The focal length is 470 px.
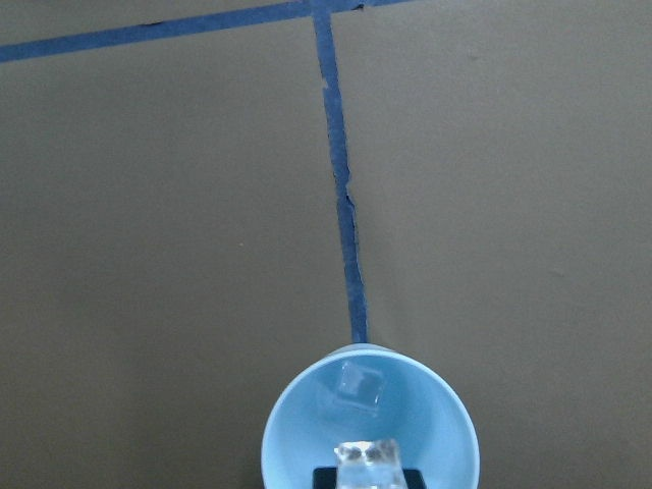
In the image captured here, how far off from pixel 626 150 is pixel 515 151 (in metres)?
0.058

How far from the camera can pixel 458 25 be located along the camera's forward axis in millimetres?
258

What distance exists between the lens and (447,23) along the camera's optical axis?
0.847 feet

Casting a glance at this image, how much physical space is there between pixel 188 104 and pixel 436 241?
15.6 centimetres

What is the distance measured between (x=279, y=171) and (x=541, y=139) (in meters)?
0.142

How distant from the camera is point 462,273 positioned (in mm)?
251

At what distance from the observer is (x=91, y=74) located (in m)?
0.266

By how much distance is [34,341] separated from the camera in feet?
0.849

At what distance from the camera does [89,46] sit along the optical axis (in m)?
0.267

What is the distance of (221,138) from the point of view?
260 mm

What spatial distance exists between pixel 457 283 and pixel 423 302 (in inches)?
0.82

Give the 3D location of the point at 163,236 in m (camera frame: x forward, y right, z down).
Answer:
(0.259, -0.090, -0.003)

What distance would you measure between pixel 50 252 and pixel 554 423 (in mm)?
286

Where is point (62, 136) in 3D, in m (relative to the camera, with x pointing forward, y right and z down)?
(0.265, -0.149, -0.060)

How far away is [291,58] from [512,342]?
0.194 metres

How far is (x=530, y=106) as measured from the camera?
0.254 m

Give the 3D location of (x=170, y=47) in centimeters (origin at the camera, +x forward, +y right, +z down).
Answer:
(26.5, -8.8, -11.0)

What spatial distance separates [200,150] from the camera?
0.261 meters
